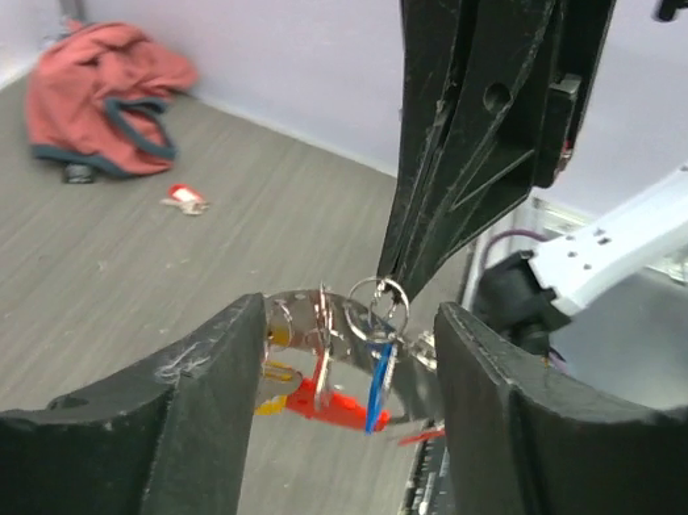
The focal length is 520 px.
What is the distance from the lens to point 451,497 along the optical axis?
0.488 meters

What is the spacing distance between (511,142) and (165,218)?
1.719 feet

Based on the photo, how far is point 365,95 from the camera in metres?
0.765

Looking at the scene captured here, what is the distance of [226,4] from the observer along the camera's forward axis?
0.735m

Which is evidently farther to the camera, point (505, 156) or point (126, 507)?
point (505, 156)

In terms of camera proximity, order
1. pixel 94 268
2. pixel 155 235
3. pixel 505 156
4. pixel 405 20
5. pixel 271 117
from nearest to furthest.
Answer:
pixel 405 20, pixel 505 156, pixel 94 268, pixel 155 235, pixel 271 117

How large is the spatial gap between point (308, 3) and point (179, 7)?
0.692ft

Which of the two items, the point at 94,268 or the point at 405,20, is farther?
the point at 94,268

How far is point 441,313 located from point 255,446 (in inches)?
15.78

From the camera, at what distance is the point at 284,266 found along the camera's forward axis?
62.8 cm

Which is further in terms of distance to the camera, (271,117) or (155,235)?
(271,117)

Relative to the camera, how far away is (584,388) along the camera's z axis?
8.6cm

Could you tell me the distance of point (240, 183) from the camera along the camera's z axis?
70.3 centimetres

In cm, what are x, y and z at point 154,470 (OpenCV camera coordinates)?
(-2.5, 2.9, 6.9)

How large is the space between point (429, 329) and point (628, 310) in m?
0.291

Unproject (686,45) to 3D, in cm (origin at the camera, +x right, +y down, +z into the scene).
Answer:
(39.8, -24.7, 58.0)

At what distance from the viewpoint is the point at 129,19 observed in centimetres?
80.8

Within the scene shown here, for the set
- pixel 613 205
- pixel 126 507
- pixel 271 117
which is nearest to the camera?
pixel 126 507

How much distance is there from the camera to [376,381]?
18.8cm

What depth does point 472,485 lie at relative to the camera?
10.3 cm

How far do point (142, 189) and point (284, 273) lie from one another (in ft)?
0.721

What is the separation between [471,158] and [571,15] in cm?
6.0

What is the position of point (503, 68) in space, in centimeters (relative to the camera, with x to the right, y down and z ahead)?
(5.1, -6.0, 16.2)
